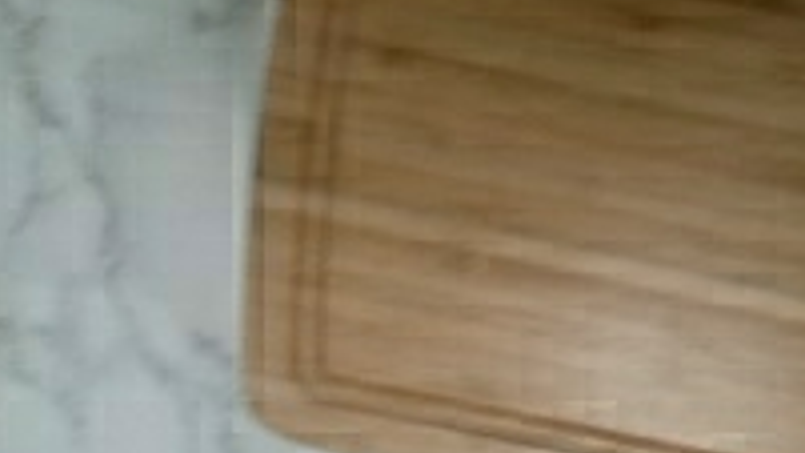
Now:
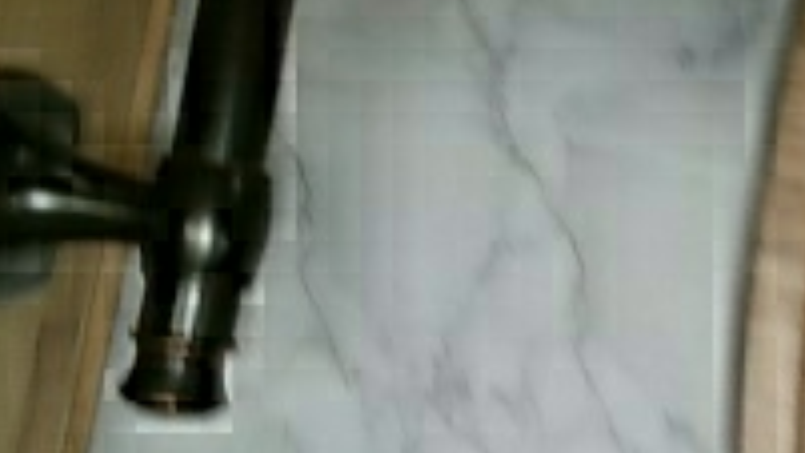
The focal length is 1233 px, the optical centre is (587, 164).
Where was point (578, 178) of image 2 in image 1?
[106, 131]
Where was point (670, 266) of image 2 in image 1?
[192, 202]
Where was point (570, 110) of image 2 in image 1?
[97, 71]
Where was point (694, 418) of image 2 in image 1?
[219, 335]
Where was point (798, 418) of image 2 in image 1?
[295, 321]
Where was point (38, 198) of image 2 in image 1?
out of view
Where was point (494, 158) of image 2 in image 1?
[29, 119]
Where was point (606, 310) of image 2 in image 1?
[136, 246]
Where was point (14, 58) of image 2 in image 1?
out of view
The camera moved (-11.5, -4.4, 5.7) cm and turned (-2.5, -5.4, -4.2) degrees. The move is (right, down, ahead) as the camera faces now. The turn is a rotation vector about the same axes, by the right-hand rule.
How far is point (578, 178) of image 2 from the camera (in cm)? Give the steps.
Match in image 1: (106, 131)
Lens distortion: small
With the camera's turn undone = (106, 131) rotated by (2.5, 5.4, 4.2) degrees = (240, 49)
Disparity in x = 240 - 578 = -338 px
Pixels from centre = 240 - 587 = -347 px
Depth = (focal length · move right - pixels from centre · move ahead) / disparity = (1233 · (-11.5) - (-347) · 5.7) / (-338) = (-14179.5 - (-1977.9)) / (-338) = -12201.6 / (-338) = 36.1 cm
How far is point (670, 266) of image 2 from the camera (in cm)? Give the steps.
Match in image 1: (192, 202)
Lens distortion: small
With the camera's turn undone = (192, 202) rotated by (2.5, 5.4, 4.2) degrees = (317, 124)
Disparity in x = 317 - 670 = -353 px
Pixels from centre = 317 - 587 = -270 px
Depth = (focal length · move right - pixels from centre · move ahead) / disparity = (1233 · (-11.5) - (-270) · 5.7) / (-353) = (-14179.5 - (-1539)) / (-353) = -12640.5 / (-353) = 35.8 cm
